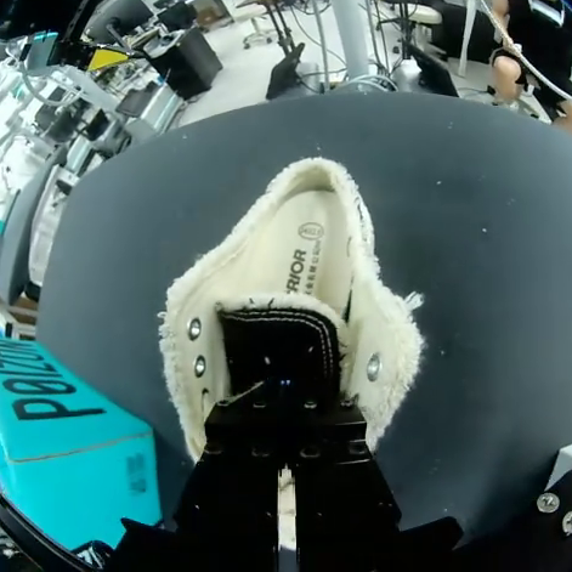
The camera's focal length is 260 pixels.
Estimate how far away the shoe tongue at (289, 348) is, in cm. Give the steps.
Actual size ≈ 5.7 cm
Endpoints: (225, 348), (339, 348)
Size in pixels = 339 - 225 = 114 px
Distance from the camera = focal length × actual size / size in pixels = 260 × 5.7 / 114 = 13.0 cm
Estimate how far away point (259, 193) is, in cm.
21.5
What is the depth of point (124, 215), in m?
0.276
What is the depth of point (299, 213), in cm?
16.6
